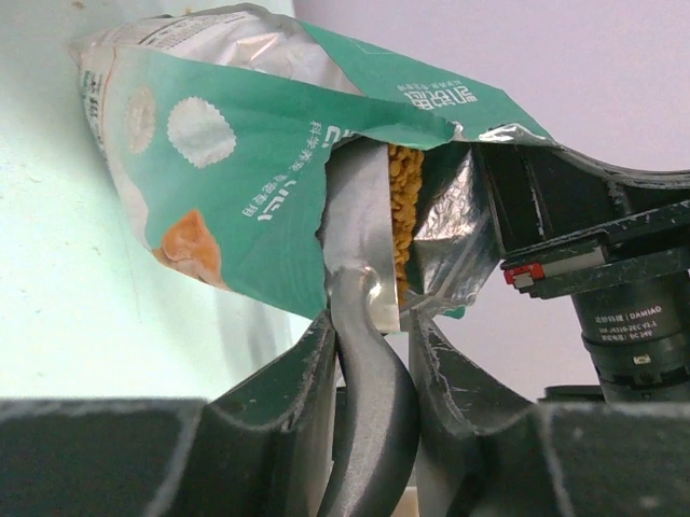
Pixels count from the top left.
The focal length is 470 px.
What depth does the camera see the spot at (463, 195) at?
(1) 142 mm (2) 426 mm (3) 246 mm (4) 82 mm
=> 3
Judge whether the spot at (381, 430) lies more than 200 mm away from the camera.
(1) No (2) Yes
=> 1
How far does the spot at (521, 279) lie from the point of view of this shot?
(1) 51 mm (2) 108 mm (3) 24 mm (4) 230 mm
=> 4
What's the distance from my viewpoint to the spot at (636, 82)?
(1) 339 mm (2) 678 mm
=> 2
How far is the spot at (300, 343) from where the picture was taken?
(1) 112 mm (2) 184 mm (3) 68 mm
=> 1
camera to the spot at (440, 472) distance pls
(1) 76 mm (2) 155 mm
=> 1
If I'm looking through this camera, how far away is the spot at (124, 336)?
(1) 158 mm (2) 429 mm (3) 261 mm
=> 2
